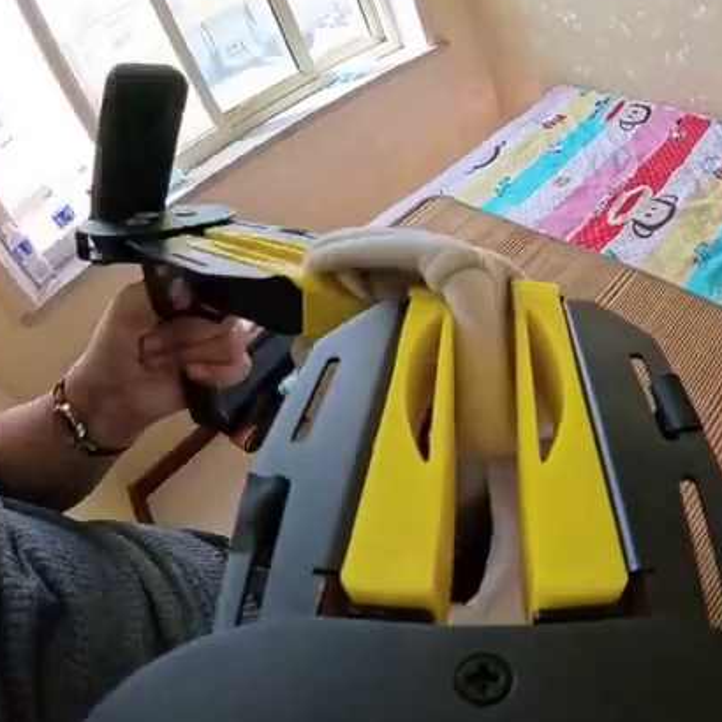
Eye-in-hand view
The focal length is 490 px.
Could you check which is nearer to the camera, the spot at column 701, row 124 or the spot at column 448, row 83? The spot at column 701, row 124 is the nearer one.
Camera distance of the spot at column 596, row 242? Estimated at 1.21 metres.
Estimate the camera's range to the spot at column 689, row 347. I'd estimate 0.91 metres.
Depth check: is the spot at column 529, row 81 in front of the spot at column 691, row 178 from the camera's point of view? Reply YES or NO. NO.
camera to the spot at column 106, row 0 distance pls 1.41 metres or so.
